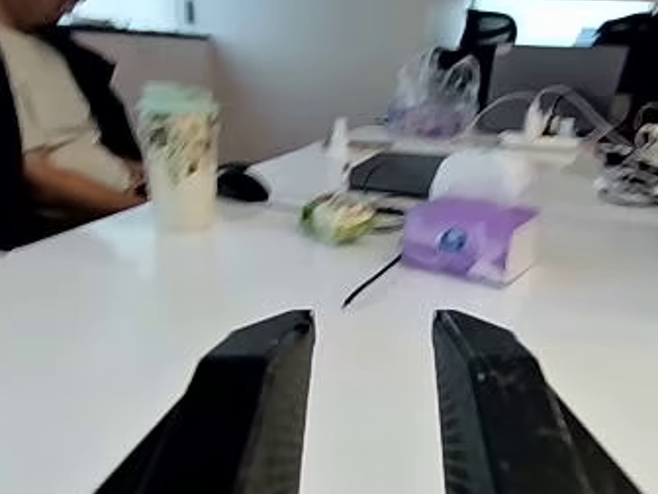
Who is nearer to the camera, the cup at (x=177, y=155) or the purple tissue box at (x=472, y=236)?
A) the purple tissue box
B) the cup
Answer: A
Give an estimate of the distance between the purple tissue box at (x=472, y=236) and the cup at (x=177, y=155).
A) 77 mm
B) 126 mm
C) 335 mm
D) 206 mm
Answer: C
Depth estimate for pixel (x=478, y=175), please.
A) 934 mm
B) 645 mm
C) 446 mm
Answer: B
